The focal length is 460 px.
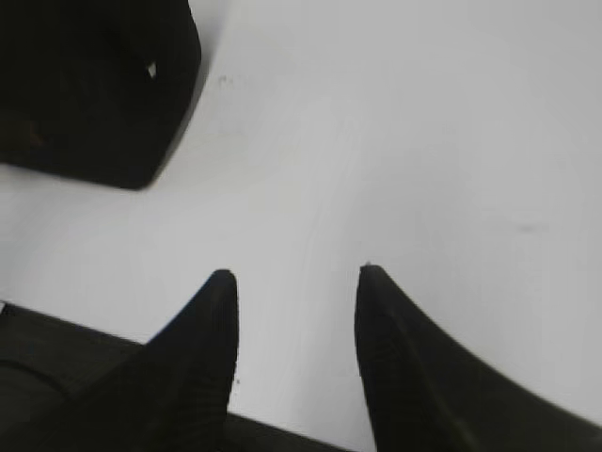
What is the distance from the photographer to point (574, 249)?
340mm

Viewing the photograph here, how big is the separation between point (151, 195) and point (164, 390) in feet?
1.087

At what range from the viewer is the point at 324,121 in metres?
0.399

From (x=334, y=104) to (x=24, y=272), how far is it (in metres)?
0.284

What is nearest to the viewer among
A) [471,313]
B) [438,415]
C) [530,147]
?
[438,415]

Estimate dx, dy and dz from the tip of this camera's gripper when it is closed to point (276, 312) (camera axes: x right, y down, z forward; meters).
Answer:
(-0.018, 0.050, 0.214)

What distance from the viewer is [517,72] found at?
0.407 m

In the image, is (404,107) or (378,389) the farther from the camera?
(404,107)

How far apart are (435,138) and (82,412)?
1.190ft

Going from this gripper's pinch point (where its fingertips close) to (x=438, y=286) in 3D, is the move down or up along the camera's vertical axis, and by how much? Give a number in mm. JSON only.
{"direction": "down", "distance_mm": 31}

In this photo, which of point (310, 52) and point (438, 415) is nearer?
point (438, 415)

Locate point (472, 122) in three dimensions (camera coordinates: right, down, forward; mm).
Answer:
(142, -72, 389)

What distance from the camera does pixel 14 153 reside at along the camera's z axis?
0.360 metres

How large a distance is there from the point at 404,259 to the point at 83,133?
25.2 centimetres

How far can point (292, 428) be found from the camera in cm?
30.4

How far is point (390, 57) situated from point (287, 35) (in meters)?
0.100

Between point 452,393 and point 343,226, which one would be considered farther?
point 343,226

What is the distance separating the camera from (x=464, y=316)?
1.066 feet

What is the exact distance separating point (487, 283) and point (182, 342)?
0.971ft

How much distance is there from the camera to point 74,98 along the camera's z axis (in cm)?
31.0

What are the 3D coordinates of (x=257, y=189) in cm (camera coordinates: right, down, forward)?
(-3.7, -1.6, 37.7)

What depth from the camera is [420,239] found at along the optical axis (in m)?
0.350

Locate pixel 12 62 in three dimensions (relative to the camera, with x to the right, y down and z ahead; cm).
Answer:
(-17.2, -8.6, 27.5)

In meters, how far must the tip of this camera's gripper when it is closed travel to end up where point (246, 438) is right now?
0.223

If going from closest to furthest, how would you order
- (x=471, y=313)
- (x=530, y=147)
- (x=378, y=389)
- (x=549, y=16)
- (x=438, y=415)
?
(x=438, y=415), (x=378, y=389), (x=471, y=313), (x=530, y=147), (x=549, y=16)

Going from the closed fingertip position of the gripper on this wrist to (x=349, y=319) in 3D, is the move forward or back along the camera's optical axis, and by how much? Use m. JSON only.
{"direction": "forward", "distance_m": 0.208}

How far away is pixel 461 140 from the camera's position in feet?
1.257
